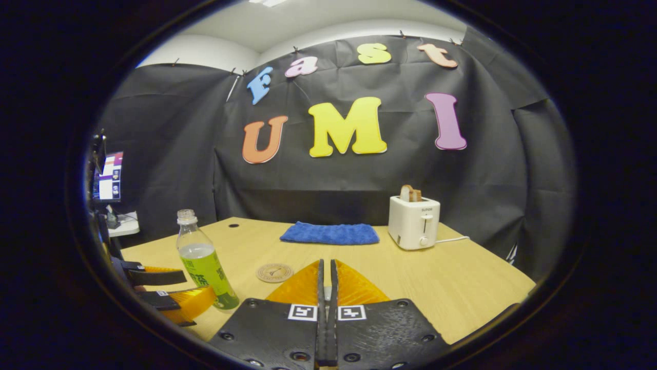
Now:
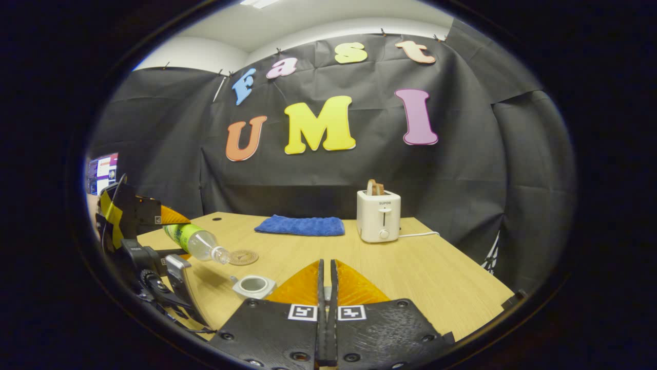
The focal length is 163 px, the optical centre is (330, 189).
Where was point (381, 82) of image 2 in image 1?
[408, 84]
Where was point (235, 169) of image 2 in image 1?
[253, 172]
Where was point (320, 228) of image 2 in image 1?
[353, 237]
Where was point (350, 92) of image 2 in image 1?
[378, 93]
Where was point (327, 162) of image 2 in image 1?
[357, 166]
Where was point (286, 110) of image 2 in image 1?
[310, 110]
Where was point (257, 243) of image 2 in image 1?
[286, 254]
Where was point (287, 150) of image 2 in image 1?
[312, 152]
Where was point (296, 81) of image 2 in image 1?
[319, 81]
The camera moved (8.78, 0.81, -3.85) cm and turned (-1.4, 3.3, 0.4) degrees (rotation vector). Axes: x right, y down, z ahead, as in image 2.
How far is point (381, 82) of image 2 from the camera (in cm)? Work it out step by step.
In image 1: (408, 84)
Lens distortion: too large to triangulate
Depth: about 61.1 cm
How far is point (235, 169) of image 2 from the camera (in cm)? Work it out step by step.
In image 1: (253, 172)
Lens distortion: too large to triangulate
Depth: about 86.1 cm
